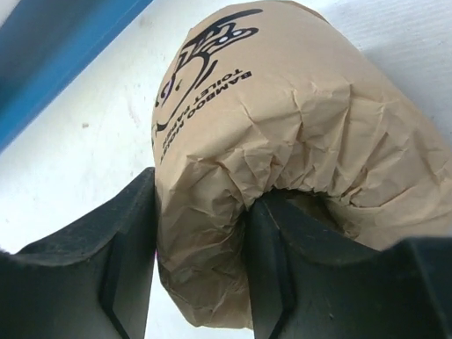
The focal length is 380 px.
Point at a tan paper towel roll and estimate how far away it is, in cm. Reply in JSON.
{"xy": [281, 115], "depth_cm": 9.8}
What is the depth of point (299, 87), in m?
0.10
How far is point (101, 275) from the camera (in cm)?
6.7
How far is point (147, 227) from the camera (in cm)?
11.2
